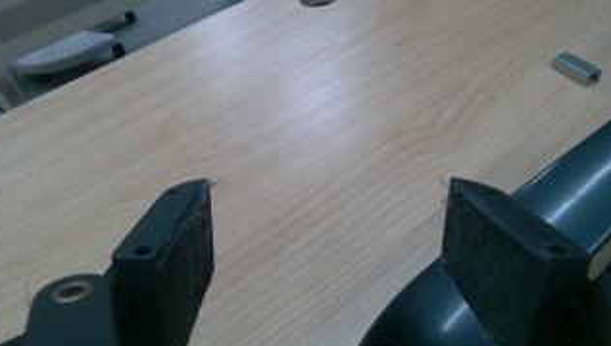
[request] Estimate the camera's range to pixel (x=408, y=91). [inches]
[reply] The depth is 14.3 in.
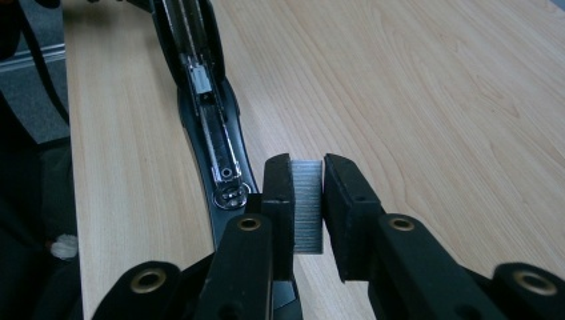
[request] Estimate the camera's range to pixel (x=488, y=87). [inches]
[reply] The depth is 12.1 in.
